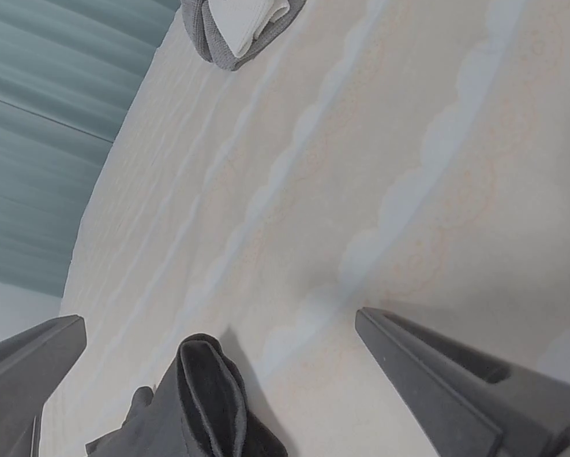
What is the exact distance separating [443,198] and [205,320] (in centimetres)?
15.9

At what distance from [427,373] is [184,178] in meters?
0.275

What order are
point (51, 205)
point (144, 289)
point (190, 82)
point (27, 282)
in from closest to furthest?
point (144, 289)
point (190, 82)
point (51, 205)
point (27, 282)

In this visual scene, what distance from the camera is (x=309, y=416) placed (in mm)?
121

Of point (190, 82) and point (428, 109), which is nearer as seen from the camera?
point (428, 109)

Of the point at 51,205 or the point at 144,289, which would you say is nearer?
the point at 144,289

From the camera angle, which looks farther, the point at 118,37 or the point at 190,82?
the point at 118,37

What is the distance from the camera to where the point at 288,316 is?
0.145 meters

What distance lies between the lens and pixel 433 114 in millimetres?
111

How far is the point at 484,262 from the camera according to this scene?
0.294 ft

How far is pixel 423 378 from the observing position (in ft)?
0.235

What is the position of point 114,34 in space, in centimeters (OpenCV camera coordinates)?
(-76.7, -89.2, 104.9)

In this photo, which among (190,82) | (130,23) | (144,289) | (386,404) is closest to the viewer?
(386,404)

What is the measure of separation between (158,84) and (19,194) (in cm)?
152.0

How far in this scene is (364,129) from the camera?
0.444 ft

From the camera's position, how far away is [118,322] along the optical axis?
0.342 metres

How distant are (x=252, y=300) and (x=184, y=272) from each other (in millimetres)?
95

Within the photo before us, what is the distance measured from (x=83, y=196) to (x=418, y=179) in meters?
1.949

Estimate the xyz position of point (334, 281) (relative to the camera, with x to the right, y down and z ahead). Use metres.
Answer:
(0.021, 0.022, 0.131)

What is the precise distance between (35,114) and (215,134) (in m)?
1.562

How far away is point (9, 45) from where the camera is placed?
840 millimetres

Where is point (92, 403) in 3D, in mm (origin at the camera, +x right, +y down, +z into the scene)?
(-253, 264, 349)

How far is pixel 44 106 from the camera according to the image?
3.671 feet
